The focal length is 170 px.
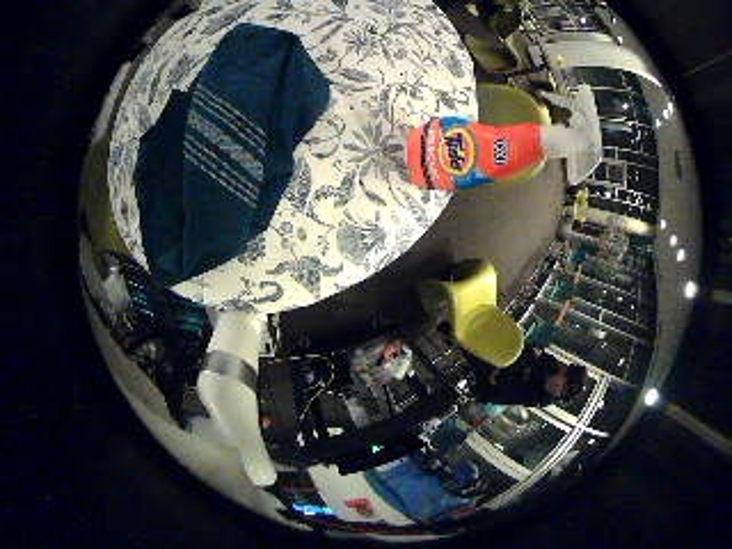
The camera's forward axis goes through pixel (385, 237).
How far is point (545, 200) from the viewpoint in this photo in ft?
8.197

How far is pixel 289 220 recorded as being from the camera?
0.769 ft

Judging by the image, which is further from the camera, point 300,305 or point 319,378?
point 319,378

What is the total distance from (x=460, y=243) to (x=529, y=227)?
172.2 centimetres

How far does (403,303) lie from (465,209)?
108.2 centimetres

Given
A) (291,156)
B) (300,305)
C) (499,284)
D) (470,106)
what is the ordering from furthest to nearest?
1. (499,284)
2. (470,106)
3. (300,305)
4. (291,156)

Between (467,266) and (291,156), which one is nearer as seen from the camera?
(291,156)

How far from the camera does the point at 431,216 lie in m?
0.354

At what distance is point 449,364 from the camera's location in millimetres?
1890

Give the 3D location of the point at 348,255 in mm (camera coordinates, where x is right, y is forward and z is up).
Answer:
(-70, 288, -43)

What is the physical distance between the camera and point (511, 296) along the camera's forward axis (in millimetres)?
2552

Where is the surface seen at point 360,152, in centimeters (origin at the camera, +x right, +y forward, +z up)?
(-4.8, 26.1, 12.6)

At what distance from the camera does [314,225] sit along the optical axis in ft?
0.830

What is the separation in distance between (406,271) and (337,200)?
128.8cm

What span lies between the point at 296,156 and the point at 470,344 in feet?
5.040

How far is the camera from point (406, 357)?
1.145 metres

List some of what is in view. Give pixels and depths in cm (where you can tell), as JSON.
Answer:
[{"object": "crumpled dark-blue striped cloth", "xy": [229, 142]}, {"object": "orange bottle", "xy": [474, 152], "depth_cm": 17.6}]

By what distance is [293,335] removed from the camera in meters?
1.137
